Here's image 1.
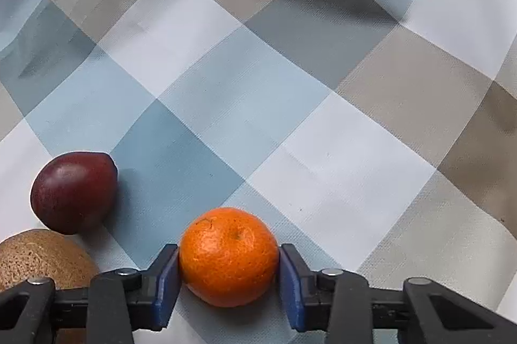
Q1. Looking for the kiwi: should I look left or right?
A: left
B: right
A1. A

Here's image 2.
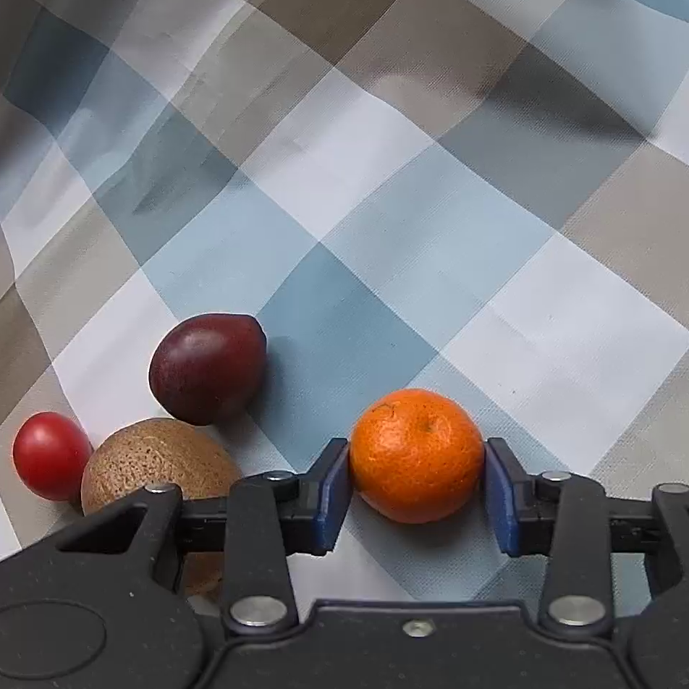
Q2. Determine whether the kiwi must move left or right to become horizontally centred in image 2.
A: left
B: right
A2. B

